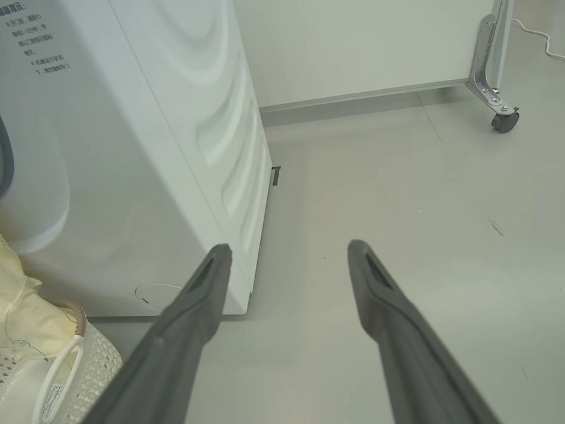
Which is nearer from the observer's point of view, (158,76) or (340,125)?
(158,76)

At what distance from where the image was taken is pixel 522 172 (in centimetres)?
61.9

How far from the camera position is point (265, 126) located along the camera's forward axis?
3.063 ft

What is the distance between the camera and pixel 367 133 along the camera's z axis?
0.812 m

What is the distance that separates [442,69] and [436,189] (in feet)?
1.253

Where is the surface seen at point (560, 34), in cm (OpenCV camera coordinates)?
(105.3, -67.4, 102.9)

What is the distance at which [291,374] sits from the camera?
43.5 cm

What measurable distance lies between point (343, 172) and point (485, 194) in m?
0.306

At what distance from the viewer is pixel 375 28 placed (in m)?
0.706

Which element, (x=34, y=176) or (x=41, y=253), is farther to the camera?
(x=41, y=253)

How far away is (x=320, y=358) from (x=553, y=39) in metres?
1.400

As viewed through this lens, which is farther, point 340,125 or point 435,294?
point 340,125

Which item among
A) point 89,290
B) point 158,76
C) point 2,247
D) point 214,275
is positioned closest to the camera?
point 214,275

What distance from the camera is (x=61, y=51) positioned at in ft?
0.671

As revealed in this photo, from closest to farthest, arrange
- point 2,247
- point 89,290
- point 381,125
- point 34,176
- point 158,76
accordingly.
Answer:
1. point 158,76
2. point 34,176
3. point 2,247
4. point 89,290
5. point 381,125

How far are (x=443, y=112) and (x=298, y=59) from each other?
0.434 metres

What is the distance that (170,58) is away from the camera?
1.003 ft

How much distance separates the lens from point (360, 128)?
0.835 m

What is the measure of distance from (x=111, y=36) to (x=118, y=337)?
1.621 ft

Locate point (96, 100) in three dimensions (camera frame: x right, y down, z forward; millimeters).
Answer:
(-143, -86, 230)

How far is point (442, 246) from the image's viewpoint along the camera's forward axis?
53.4 centimetres

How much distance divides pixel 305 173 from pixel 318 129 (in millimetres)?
198

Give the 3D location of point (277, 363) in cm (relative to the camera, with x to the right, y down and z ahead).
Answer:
(-0.7, 23.1, 44.9)
